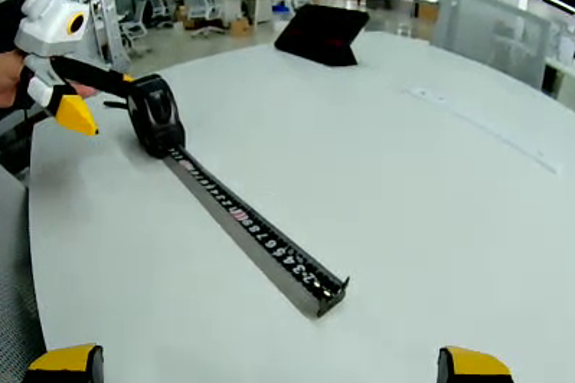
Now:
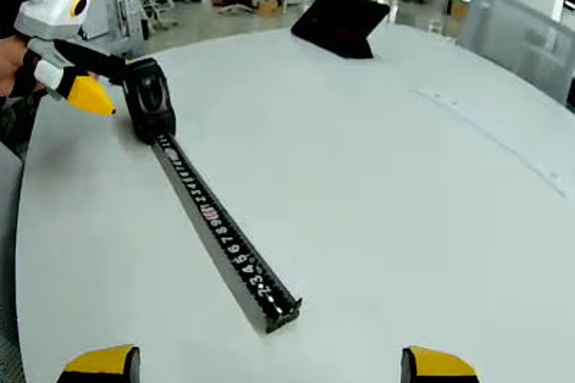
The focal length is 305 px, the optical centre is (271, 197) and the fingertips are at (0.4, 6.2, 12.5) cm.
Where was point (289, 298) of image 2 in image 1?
[335, 281]
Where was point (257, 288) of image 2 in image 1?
[302, 276]
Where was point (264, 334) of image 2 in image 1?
[315, 318]
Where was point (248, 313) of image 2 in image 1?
[295, 300]
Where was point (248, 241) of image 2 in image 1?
[284, 235]
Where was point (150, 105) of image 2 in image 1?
[160, 119]
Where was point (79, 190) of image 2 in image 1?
[92, 205]
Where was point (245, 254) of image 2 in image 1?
[283, 247]
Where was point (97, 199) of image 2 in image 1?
[112, 211]
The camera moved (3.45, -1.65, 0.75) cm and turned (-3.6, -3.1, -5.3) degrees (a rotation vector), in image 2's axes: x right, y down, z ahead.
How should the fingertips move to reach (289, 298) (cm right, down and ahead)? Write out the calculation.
Same point in image 1: (335, 281)
Lens distortion: small
Corrected for the turn = (335, 281) rotated by (3.6, 3.1, 5.3) degrees = (344, 268)
Shift in x = 344 − 289 = 55 px
Pixels from centre = 344 − 271 = 73 px
Depth = (focal length × move right − pixels from centre × move ahead) / shift = (305 × 3.45 − 73 × 0.75) / 55 = (1052.25 − 54.75) / 55 = 997.5 / 55 = 18.1 cm
Right of the camera ≈ 1.1 cm
Down from the camera ≈ 6.2 cm
From the fingertips = (right, down, depth) − fingertips = (1.1, 6.2, 18.1) − (0.4, 6.2, 12.5) = (0.7, 0.0, 5.6) cm
Is that point where the fingertips would close? no
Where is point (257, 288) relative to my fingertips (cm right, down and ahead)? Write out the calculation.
Same point in image 1: (302, 276)
Lens distortion: small
Corrected for the turn = (302, 276) rotated by (3.6, 3.1, 5.3) degrees = (312, 260)
Shift in x = 312 − 257 = 55 px
Pixels from centre = 312 − 271 = 41 px
Depth = (focal length × move right − pixels from centre × move ahead) / shift = (305 × 3.45 − 41 × 0.75) / 55 = (1052.25 − 30.75) / 55 = 1021.5 / 55 = 18.6 cm
Right of the camera ≈ -0.9 cm
Down from the camera ≈ 5.7 cm
From the fingertips = (right, down, depth) − fingertips = (-0.9, 5.7, 18.6) − (0.4, 6.2, 12.5) = (-1.3, -0.5, 6.1) cm
Is that point where the fingertips would close? no
